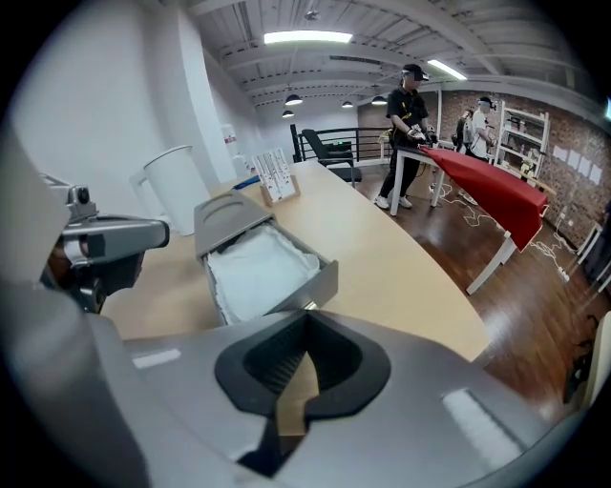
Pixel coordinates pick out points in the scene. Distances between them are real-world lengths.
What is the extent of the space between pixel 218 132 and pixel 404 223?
2135 millimetres

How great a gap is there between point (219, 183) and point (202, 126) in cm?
51.3

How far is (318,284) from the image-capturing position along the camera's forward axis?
125 millimetres

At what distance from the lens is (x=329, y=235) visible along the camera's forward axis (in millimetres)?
244

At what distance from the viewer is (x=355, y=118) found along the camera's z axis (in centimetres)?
439.1

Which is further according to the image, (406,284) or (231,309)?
(406,284)

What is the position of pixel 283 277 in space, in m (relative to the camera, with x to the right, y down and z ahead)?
(-0.023, 0.033, 0.131)

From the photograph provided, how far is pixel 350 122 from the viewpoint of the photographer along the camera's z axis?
14.741 feet

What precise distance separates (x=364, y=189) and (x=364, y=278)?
238.5 cm

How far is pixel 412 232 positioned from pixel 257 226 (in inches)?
60.00

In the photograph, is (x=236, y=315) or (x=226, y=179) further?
(x=226, y=179)

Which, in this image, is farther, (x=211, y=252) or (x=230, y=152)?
(x=230, y=152)

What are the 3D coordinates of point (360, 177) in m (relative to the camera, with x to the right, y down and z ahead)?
(0.545, -0.676, 1.388)

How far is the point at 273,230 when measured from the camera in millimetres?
183

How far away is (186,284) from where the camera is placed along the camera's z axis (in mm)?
204

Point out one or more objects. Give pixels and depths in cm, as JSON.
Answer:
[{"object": "open drawer", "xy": [259, 272], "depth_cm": 13.8}]

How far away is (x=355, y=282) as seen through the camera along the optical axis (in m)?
0.169

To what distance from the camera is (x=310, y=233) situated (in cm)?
26.0
